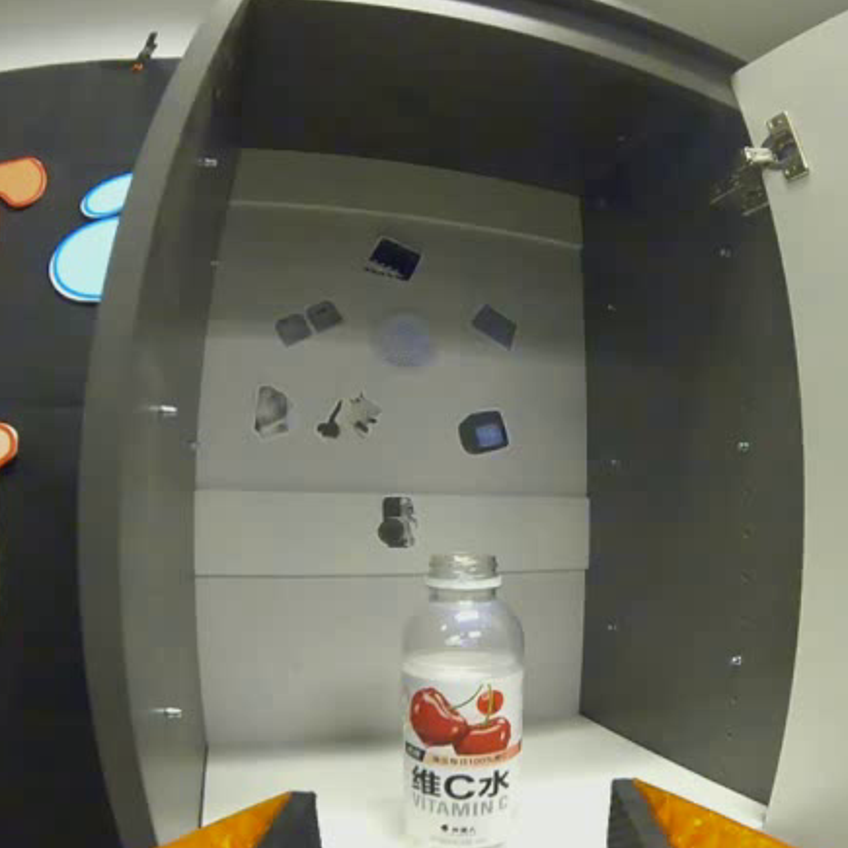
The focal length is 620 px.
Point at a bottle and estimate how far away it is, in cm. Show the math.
Location: (464, 630)
Edge pixels: (404, 713), (521, 713)
Apparent size = 521 - 404 = 117 px
Real size ~ 5.8 cm
Depth = focal length * real size / apparent size = 620 * 5.8 / 117 = 30.7 cm
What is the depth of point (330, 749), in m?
0.486
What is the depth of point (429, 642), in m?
0.302
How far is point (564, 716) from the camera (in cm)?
57.1
